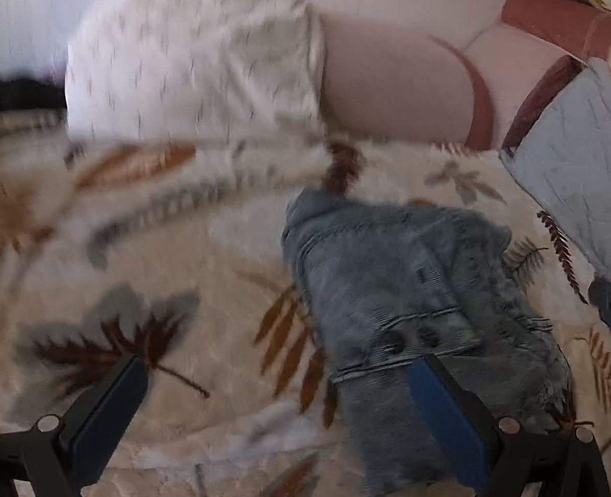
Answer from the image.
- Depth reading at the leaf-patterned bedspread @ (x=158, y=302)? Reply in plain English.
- Maybe 21.3 centimeters.
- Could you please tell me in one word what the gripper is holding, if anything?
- Nothing
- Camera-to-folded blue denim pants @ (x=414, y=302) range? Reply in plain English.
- Maybe 18.3 centimeters.
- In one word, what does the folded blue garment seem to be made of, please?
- Denim
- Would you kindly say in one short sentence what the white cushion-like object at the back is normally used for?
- It is normally used for resting one's head or for back support.
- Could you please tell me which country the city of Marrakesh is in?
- Marrakesh is in Morocco.
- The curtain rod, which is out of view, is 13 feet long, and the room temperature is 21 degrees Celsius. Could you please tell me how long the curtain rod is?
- 13 feet long
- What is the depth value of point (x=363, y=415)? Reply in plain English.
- Depth: 14.3 centimeters.
